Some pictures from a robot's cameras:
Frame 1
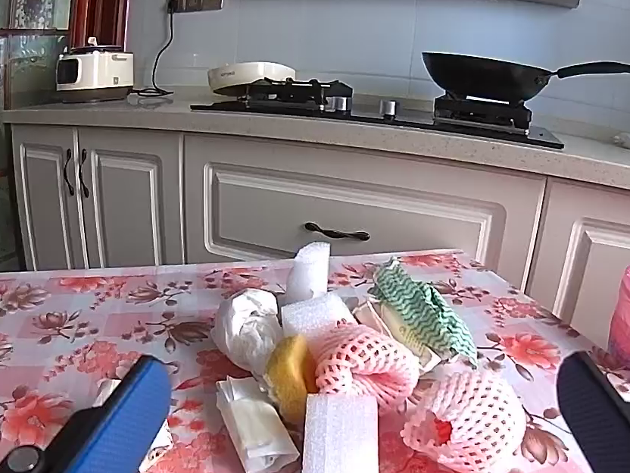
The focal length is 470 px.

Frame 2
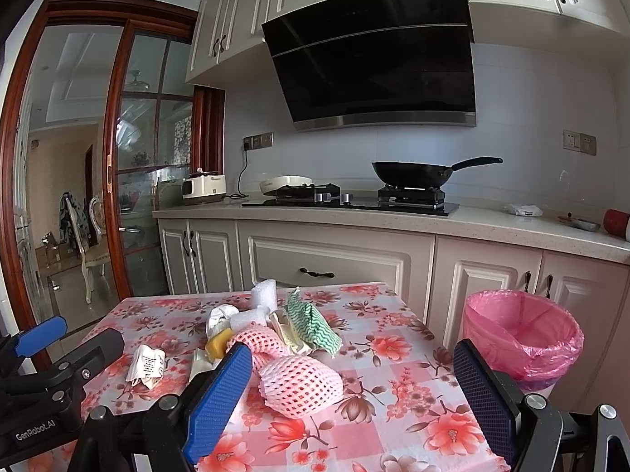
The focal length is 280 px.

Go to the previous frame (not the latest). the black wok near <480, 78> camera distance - 93 cm.
